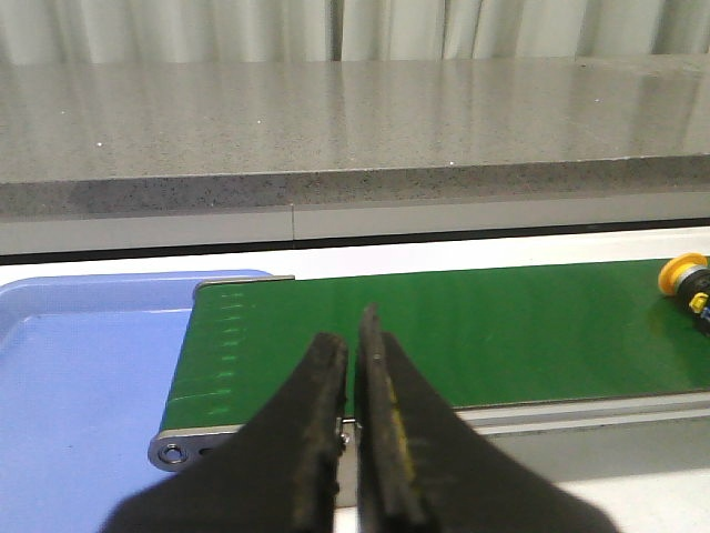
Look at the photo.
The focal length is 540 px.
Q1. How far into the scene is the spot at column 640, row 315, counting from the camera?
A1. Somewhere near 0.393 metres.

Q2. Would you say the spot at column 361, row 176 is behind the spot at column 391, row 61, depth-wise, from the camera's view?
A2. Nope

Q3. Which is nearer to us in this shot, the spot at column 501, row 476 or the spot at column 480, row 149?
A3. The nearer one is the spot at column 501, row 476.

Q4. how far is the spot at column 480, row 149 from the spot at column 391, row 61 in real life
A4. It comes to 0.557 metres.

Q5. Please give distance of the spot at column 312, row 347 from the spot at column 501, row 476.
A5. About 0.051 metres, straight-line.

